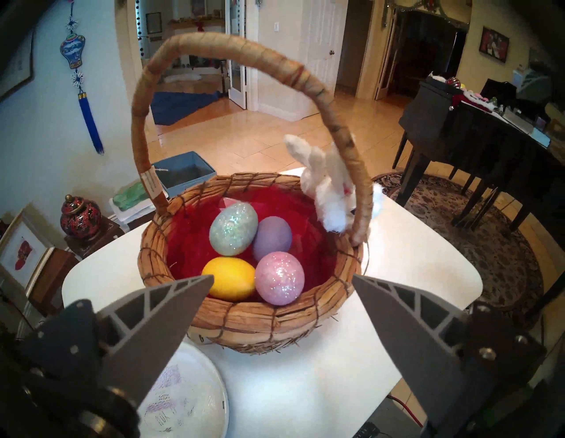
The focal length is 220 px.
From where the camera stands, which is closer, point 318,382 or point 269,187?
point 318,382

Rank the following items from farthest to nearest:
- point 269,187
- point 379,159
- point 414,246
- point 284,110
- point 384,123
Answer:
point 384,123, point 284,110, point 379,159, point 414,246, point 269,187

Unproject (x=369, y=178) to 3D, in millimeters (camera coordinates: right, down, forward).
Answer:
(68, -32, 163)

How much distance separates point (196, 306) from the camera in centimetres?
9.3

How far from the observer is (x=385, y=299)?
0.279 feet

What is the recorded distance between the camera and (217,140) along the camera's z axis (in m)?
2.488

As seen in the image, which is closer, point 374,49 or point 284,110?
point 284,110

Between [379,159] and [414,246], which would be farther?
[379,159]

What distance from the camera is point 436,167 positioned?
7.647 ft

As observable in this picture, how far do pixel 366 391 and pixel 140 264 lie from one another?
282 millimetres

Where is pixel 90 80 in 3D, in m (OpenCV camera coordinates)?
(-0.950, -0.693, 0.814)

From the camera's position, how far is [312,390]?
221 millimetres

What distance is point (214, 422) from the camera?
180 millimetres

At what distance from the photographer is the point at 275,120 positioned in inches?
120.09

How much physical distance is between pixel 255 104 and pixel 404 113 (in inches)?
99.02

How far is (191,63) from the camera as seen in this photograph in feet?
13.941

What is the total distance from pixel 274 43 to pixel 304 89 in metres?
3.297

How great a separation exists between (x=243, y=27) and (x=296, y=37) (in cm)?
84.9

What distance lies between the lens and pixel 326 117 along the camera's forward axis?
132 mm

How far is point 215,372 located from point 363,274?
0.254 metres

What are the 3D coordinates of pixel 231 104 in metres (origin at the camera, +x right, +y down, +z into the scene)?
(-0.876, -2.000, 3.557)

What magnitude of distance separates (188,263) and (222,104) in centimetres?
398.1

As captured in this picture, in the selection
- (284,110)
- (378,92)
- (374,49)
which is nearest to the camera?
(284,110)
